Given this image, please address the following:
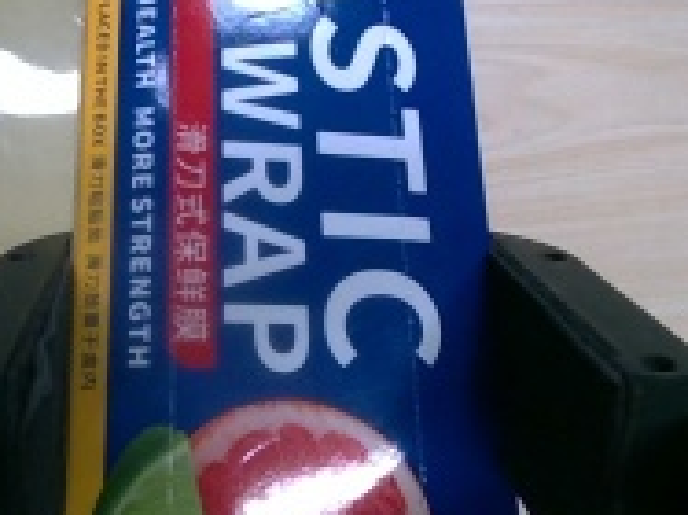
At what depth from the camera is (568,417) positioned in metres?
0.086

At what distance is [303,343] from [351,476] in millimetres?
15

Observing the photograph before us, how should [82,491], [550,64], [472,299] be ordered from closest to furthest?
[82,491] → [472,299] → [550,64]

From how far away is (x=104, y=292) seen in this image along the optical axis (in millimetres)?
85

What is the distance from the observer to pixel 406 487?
0.089 meters

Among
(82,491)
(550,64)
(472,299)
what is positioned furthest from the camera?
(550,64)

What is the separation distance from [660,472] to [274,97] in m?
0.057

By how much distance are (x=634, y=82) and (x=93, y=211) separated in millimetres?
366

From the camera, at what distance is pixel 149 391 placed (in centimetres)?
8.3

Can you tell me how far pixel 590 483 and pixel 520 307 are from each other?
0.021 m

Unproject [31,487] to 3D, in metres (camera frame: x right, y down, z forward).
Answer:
(-0.029, 0.022, 0.071)

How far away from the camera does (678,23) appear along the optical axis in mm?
411

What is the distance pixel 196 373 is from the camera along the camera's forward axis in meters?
0.084

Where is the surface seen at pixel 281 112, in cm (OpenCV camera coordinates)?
(-0.8, -1.8, 9.8)

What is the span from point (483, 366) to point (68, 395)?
0.157 ft

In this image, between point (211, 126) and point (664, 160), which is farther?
point (664, 160)

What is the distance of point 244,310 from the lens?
88mm

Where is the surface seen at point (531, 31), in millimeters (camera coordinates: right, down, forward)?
(84, -104, 386)

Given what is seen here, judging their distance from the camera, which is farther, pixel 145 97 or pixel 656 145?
pixel 656 145

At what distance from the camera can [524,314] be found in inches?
3.68

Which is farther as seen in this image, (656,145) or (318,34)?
(656,145)

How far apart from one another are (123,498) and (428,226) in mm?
48

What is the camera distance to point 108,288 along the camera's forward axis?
0.278ft
